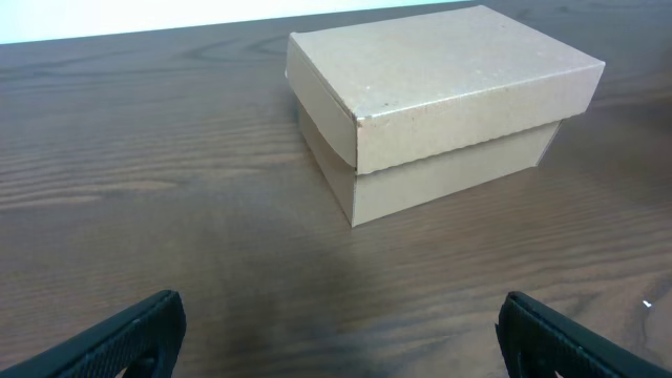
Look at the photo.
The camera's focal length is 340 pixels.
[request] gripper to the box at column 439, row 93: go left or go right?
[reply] Right
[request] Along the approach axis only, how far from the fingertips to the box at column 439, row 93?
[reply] 14.4 centimetres
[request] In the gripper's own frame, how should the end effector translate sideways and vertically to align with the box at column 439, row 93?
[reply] Right by 6.3 centimetres; up by 3.3 centimetres
